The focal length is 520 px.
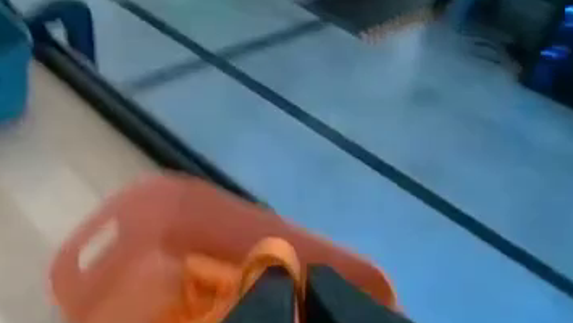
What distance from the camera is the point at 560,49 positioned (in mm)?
2359

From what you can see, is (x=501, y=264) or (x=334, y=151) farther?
(x=334, y=151)

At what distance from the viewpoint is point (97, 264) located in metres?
0.265

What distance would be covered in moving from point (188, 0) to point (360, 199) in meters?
1.400

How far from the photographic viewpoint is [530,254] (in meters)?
1.640

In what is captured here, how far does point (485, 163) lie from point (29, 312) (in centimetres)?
188.9

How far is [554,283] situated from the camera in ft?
5.121

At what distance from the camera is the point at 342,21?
2650mm

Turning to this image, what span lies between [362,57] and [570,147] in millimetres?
911

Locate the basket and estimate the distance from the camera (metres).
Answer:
[149, 267], 0.299 metres

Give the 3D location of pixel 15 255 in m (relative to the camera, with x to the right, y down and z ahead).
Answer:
(-0.165, 0.057, 0.303)

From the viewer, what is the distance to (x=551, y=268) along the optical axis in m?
1.608

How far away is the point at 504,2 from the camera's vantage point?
271.9 centimetres

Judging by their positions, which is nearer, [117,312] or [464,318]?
[117,312]

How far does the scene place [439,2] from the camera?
3.021 meters

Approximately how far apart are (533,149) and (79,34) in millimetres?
1960

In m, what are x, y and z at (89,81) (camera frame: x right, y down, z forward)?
(-0.167, -0.068, 0.440)

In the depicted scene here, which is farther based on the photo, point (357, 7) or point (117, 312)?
point (357, 7)

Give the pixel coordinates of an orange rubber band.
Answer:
[271,255]
